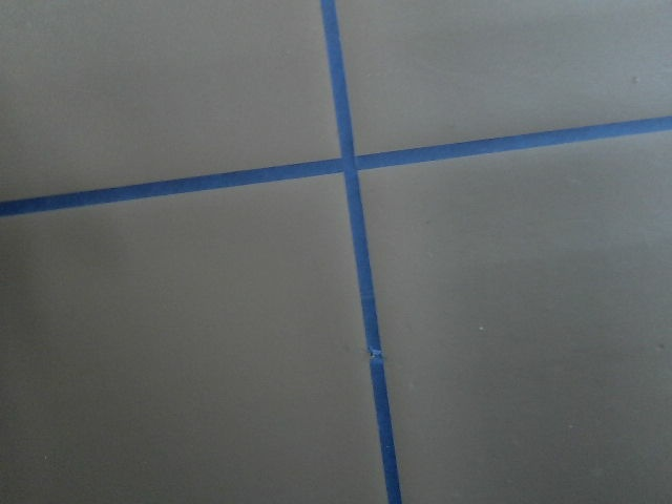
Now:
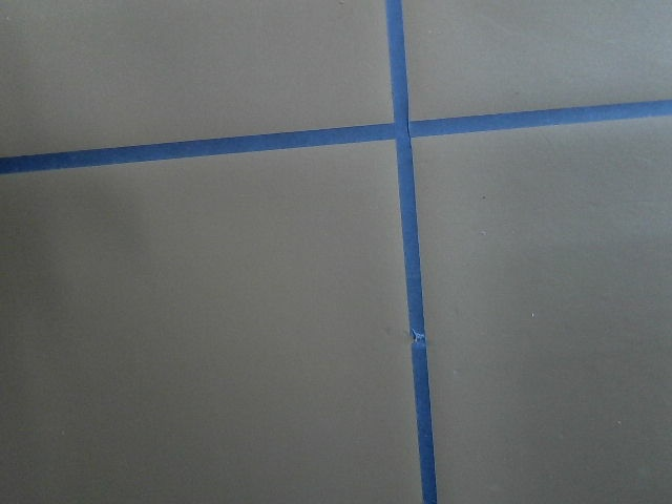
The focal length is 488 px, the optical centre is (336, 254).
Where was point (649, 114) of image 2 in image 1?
[575, 139]
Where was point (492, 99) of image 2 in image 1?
[430, 132]
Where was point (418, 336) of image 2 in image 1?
[375, 352]
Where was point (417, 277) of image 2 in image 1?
[370, 298]
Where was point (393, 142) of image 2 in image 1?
[341, 175]
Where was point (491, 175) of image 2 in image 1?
[434, 201]
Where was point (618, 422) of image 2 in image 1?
[569, 427]
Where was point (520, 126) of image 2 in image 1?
[457, 155]
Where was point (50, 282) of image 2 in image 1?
[30, 318]
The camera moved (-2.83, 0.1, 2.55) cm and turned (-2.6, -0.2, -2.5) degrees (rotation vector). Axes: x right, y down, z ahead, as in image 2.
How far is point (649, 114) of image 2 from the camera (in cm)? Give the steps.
Match in image 1: (575, 139)
Lens distortion: small
Without the rotation = (575, 139) rotated by (2.6, 0.2, 2.5) degrees = (585, 126)
Disparity in x = 585 - 649 = -64 px
Pixels from centre = 585 - 336 = 249 px
Depth = (focal length · move right - pixels from centre · move ahead) / disparity = (488 · (-2.83) - 249 · 2.55) / (-64) = (-1381.04 - 634.95) / (-64) = -2015.99 / (-64) = 31.5 cm
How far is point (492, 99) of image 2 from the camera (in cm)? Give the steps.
Match in image 1: (430, 132)
Lens distortion: small
Without the rotation = (430, 132) rotated by (2.6, 0.2, 2.5) degrees = (439, 112)
Disparity in x = 439 - 492 = -53 px
Pixels from centre = 439 - 336 = 103 px
Depth = (focal length · move right - pixels from centre · move ahead) / disparity = (488 · (-2.83) - 103 · 2.55) / (-53) = (-1381.04 - 262.65) / (-53) = -1643.69 / (-53) = 31.0 cm
